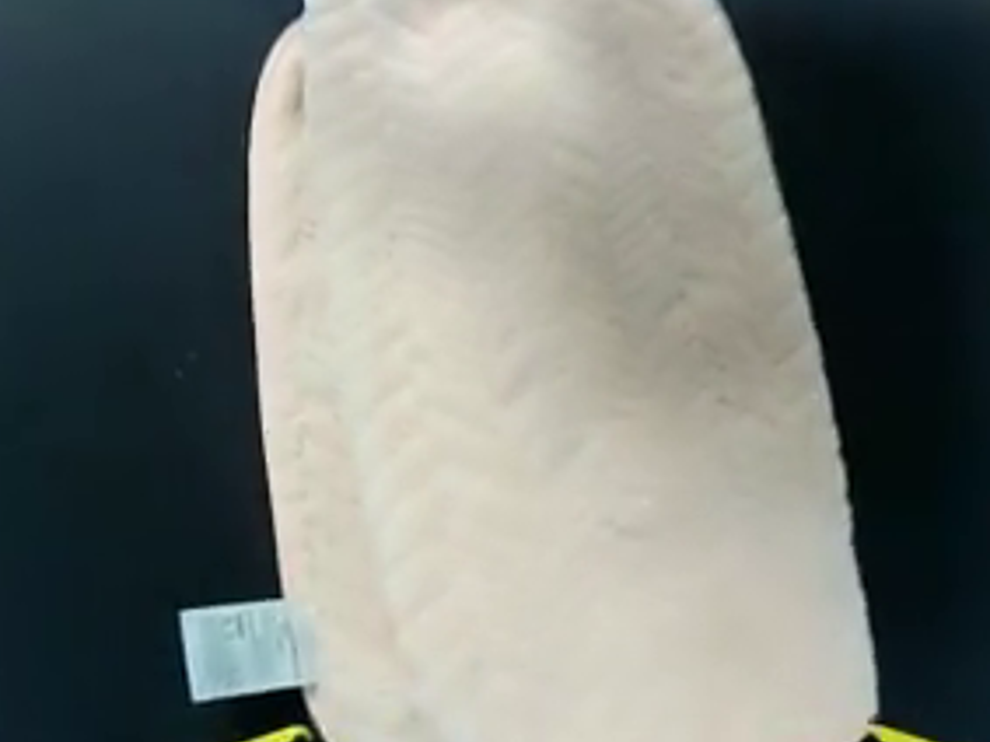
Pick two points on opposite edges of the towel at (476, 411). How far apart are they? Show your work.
Real span ≈ 20.4 cm
Endpoints: (264, 446), (819, 356)
Apparent span = √((819 − 264)² + (446 − 356)²) = 562 px
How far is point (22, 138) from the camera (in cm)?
23.7
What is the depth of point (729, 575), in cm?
24.0
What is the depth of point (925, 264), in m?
0.321
